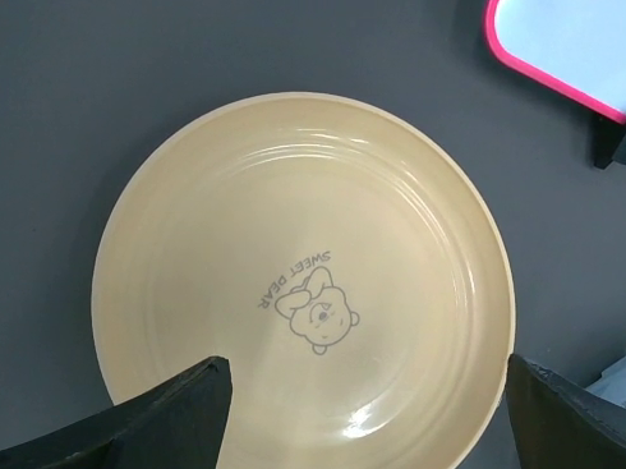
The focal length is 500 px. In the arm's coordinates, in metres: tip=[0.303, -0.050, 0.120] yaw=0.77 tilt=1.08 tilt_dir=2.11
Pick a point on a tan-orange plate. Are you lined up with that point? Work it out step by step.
Tan-orange plate: at (300, 239)
Spot straight below the gripper: (289, 373)
Gap right in the picture ≈ 0.002 m
Gap up in the picture ≈ 0.065 m
Picture right, in the arm's axes = (cos(yaw), sin(yaw)) = (cos(0.77), sin(0.77)) = (0.718, 0.696)
Picture up, in the arm's axes = (-sin(yaw), cos(yaw)) = (-0.696, 0.718)
Move = gap right * picture right + gap up * picture up = 0.002 * (0.718, 0.696) + 0.065 * (-0.696, 0.718) = (-0.044, 0.048) m
Target = tip + move = (0.303, -0.050) + (-0.044, 0.048) = (0.259, -0.002) m
Length of the move = sqrt((-0.044)^2 + 0.048^2) = 0.065 m
Lined up (within 0.02 m)? 0.065 >= 0.02, so no
